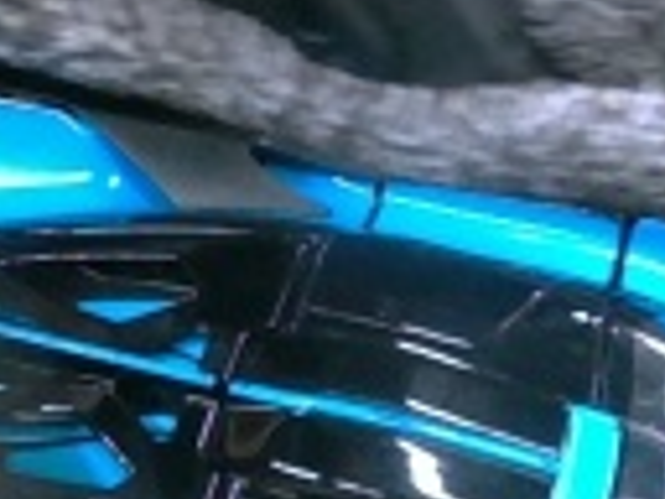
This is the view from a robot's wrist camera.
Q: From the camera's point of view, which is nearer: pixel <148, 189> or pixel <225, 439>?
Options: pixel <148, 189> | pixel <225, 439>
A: pixel <225, 439>
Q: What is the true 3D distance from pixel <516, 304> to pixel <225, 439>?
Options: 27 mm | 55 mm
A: 27 mm
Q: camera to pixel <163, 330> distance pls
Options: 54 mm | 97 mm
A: 97 mm
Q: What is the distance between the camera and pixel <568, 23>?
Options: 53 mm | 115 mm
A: 115 mm
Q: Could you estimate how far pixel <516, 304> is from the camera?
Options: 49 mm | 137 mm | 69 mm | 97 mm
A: 97 mm
